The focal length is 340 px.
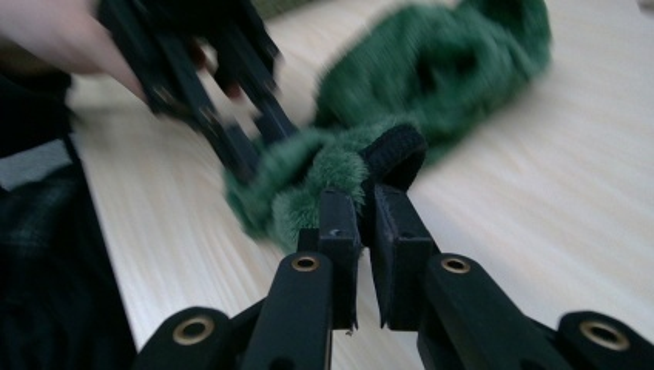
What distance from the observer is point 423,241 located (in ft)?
0.238

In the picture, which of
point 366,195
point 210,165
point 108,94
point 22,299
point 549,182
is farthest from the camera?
point 108,94

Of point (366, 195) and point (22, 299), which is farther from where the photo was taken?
point (22, 299)

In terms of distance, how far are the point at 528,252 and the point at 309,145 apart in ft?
0.427

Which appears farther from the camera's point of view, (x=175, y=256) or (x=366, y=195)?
(x=175, y=256)

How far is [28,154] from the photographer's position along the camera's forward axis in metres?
1.087

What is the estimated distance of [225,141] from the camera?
174 millimetres

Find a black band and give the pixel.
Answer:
(394,150)

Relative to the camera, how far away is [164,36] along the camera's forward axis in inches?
6.68

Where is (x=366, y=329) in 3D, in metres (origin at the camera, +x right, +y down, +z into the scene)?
(0.019, 0.071, 0.164)

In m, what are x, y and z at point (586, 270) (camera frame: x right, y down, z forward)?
(0.132, 0.044, 0.169)

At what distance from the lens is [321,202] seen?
9.6 centimetres

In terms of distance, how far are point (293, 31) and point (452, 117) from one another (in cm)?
24.2

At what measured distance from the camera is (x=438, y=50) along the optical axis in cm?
21.8

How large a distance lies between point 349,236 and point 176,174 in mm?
210

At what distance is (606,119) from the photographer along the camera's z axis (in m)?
0.233

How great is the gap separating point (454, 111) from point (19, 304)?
36.4 centimetres

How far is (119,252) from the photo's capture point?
21.1cm
